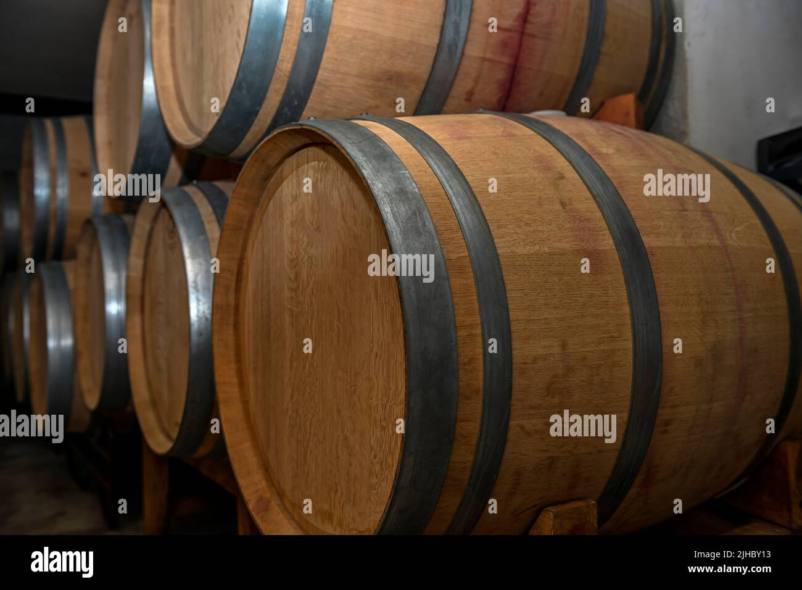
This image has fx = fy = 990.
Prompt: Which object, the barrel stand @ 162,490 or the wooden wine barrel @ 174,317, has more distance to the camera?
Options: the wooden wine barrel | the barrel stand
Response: the barrel stand

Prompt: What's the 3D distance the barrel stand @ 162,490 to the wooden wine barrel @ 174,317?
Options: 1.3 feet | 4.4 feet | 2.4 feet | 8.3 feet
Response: 2.4 feet

